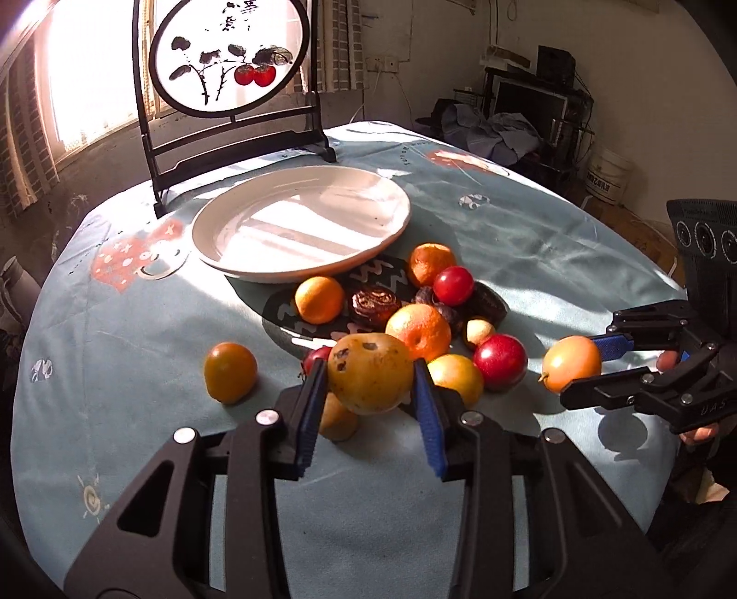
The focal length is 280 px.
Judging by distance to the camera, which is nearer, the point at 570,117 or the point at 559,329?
the point at 559,329

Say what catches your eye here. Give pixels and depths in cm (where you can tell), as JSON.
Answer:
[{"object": "white plate", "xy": [220, 230], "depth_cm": 30.6}, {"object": "red fruit", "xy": [316, 354]}, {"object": "small yellowish fruit", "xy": [339, 416], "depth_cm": 14.8}, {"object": "speckled pear", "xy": [368, 370], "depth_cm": 11.0}]

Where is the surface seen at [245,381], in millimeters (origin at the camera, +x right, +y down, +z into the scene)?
(-80, 58, 166)

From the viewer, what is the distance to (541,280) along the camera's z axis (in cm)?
26.2

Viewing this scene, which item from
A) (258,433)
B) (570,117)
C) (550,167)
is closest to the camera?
(258,433)

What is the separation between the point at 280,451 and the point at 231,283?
0.222 metres

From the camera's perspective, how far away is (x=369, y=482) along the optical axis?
0.137m

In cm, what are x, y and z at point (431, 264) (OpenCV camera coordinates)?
(5.3, -2.3, 23.2)

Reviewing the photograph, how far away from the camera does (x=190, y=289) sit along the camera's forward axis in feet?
0.799

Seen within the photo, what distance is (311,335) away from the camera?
0.216 meters

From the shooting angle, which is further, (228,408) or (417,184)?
(417,184)

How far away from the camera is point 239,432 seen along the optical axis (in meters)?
0.069

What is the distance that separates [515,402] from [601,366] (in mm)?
75

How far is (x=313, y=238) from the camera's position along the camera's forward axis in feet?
0.975

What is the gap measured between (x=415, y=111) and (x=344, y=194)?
121.1 centimetres

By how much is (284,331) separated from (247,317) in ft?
0.126

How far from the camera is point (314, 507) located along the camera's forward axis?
124mm

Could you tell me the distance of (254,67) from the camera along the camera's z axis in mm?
359
